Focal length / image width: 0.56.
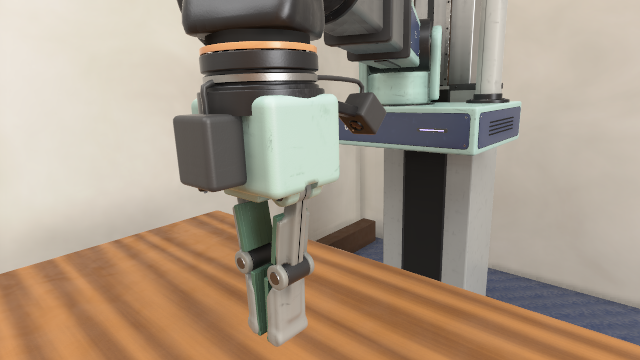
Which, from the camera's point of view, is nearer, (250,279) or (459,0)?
(250,279)

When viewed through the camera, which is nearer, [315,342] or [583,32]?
[315,342]

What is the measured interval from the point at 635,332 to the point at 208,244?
160.1 centimetres

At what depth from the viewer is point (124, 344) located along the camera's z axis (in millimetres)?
382

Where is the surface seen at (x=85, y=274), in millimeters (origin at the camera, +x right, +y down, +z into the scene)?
(-347, 140, 539)

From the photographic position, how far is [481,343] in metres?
0.365

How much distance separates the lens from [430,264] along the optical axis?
1.050 m

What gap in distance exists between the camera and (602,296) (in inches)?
61.66

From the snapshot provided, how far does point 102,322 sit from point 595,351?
519 mm

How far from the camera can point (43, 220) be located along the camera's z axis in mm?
1090

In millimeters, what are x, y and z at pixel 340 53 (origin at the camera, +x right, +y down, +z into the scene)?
(113, -697, 2009)

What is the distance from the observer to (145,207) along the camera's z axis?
1313mm

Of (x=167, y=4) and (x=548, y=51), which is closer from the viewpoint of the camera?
(x=167, y=4)

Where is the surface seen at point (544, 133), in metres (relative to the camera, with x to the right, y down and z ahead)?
(0.980, -0.203, 1.591)

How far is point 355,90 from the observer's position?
2.154 m

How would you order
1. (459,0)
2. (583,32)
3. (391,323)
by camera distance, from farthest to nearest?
(583,32) > (459,0) > (391,323)

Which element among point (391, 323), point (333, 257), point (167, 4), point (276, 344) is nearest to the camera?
point (276, 344)

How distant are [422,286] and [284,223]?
1.099ft

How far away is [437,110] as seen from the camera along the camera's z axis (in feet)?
2.311

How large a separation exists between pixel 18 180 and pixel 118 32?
538mm

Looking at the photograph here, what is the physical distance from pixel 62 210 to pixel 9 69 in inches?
16.49

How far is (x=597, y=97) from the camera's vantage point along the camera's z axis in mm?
1446

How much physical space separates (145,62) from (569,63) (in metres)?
1.632
